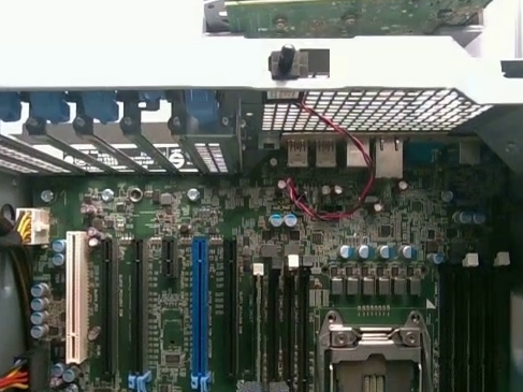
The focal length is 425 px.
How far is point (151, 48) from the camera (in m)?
0.137
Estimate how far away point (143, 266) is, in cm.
28.1
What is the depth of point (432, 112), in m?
0.215
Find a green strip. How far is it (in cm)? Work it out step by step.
Position in the image: (363, 13)
Edges: (229, 21), (480, 9)
Size in pixels = sqrt((480 - 229)^2 + (21 - 9)^2) = 251 px
Physical size: about 14.6 cm
Depth = focal length * physical size / size in pixels = 425 * 14.6 / 251 = 24.7 cm
